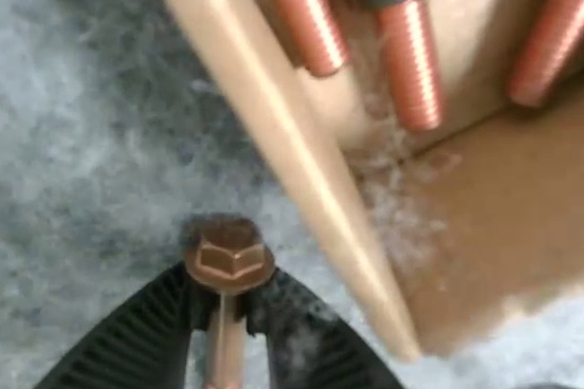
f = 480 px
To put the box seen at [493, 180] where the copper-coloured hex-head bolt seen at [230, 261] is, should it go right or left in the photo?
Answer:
left
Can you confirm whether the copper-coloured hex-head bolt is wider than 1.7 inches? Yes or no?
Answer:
No.
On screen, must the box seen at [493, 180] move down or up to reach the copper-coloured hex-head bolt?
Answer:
down
